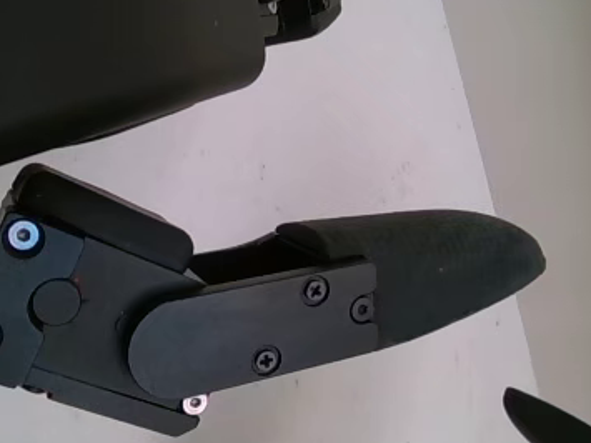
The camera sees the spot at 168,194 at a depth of 10.6in.
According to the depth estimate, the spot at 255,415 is 11.8in from the camera.
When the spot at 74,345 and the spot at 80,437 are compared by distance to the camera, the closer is the spot at 74,345.
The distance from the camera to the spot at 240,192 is 12.6in.
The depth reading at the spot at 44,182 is 3.0in.
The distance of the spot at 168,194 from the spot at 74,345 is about 7.7in.
